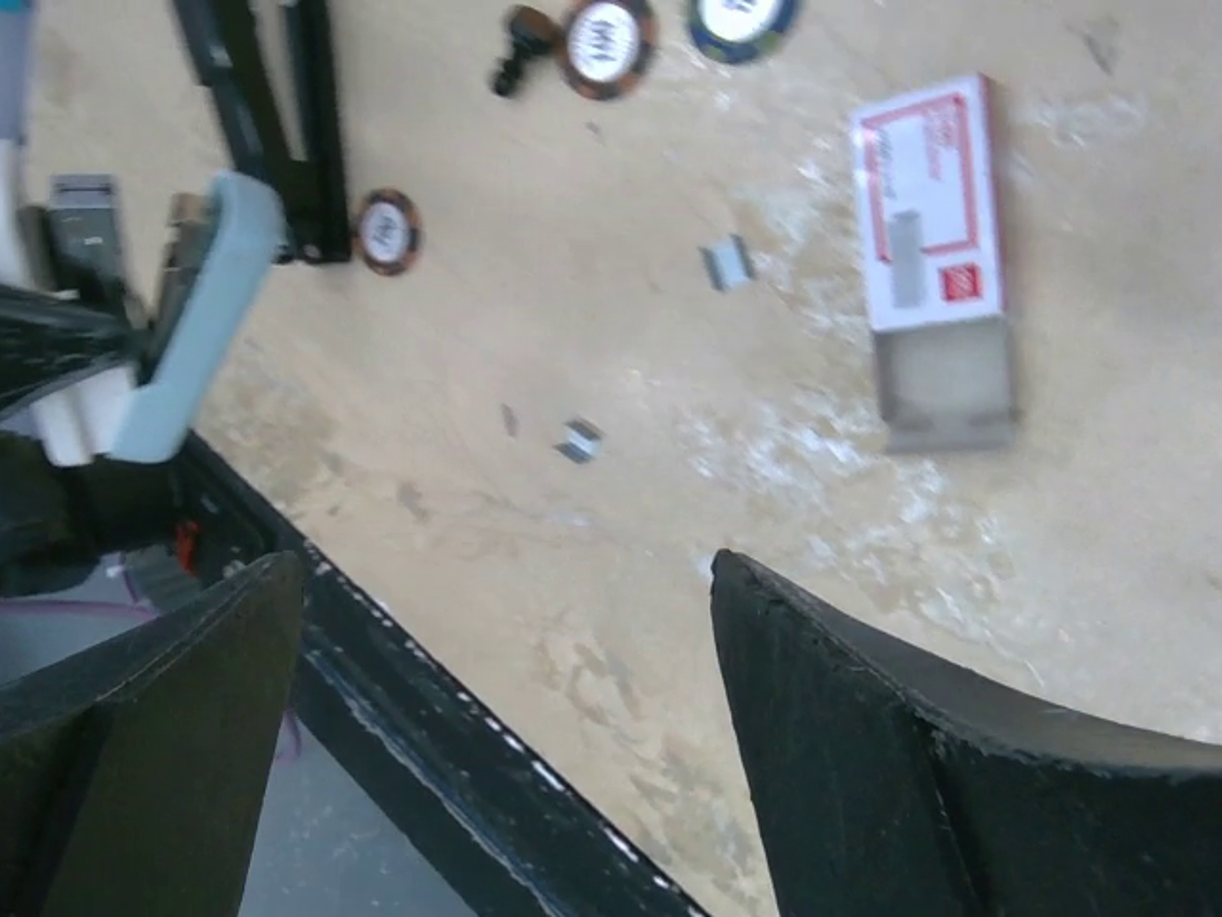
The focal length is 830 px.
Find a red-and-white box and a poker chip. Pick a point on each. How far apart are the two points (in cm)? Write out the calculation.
Red-and-white box: at (923, 148), depth ~ 24.1 cm
Poker chip: at (585, 52), depth ~ 30.9 cm
Gap in the image plane ~ 11.1 cm
Depth gap = 30.9 - 24.1 = 6.8 cm
Total distance = sqrt(gap in the image plane**2 + depth gap**2) = sqrt(11.1**2 + 6.8**2) = 13.0 cm
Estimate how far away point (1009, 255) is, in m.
0.247
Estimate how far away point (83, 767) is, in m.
0.076
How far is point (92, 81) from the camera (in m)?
0.504
